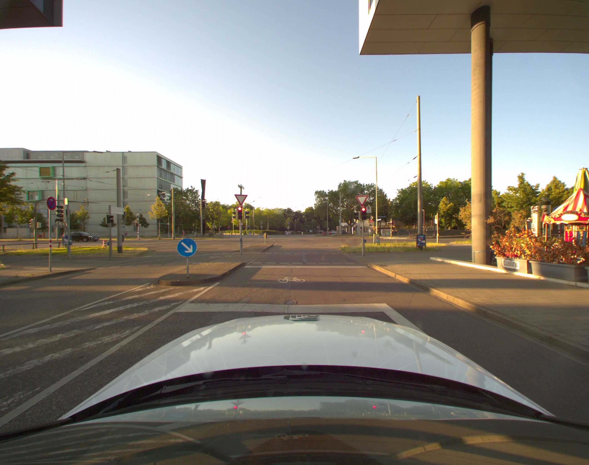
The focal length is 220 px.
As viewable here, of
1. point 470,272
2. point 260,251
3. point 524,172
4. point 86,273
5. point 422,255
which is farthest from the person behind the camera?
point 524,172

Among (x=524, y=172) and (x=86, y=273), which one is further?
(x=524, y=172)

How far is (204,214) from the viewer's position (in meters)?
59.9

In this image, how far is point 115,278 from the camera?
818 cm

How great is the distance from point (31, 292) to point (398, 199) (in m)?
74.5

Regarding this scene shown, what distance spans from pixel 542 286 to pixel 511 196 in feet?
81.7

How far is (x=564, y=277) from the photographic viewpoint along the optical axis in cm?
574

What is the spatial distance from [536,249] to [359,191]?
62765 mm

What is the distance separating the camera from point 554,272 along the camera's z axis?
19.5 ft

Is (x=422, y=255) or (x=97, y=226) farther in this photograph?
(x=97, y=226)

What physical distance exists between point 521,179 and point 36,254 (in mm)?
43510

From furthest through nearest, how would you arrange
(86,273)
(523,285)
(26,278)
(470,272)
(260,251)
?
(260,251) → (86,273) → (26,278) → (470,272) → (523,285)

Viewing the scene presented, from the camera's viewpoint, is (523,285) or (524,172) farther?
(524,172)

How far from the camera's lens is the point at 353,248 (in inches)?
755

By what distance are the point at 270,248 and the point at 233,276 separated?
1193cm

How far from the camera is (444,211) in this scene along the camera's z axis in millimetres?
47138

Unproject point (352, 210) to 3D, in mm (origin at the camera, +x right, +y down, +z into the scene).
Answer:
(15671, -6030, 63941)

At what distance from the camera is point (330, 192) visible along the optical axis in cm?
6708

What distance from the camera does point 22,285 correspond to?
7405 millimetres

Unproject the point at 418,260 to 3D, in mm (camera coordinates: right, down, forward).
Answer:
(5851, 1423, 10719)

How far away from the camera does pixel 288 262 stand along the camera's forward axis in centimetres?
1168

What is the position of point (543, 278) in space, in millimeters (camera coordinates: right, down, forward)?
(6935, 1322, 6247)

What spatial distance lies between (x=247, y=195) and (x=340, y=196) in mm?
52177
